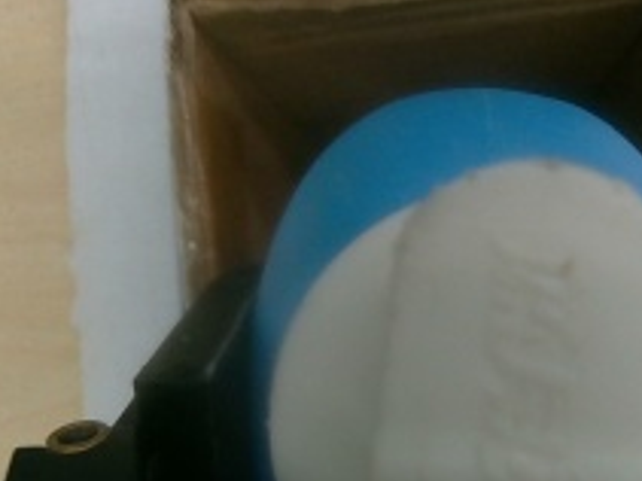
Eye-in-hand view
the white cap at (500, 412) distance from point (415, 19):
91 mm
estimated depth of the white cap at (500, 412):
58 mm
distance between point (156, 111) and point (19, 28):
93 mm
point (162, 226) distance to camera:
313 mm
point (445, 479) camera depth:
57 mm
point (28, 147)–point (445, 479) distance:
334 mm
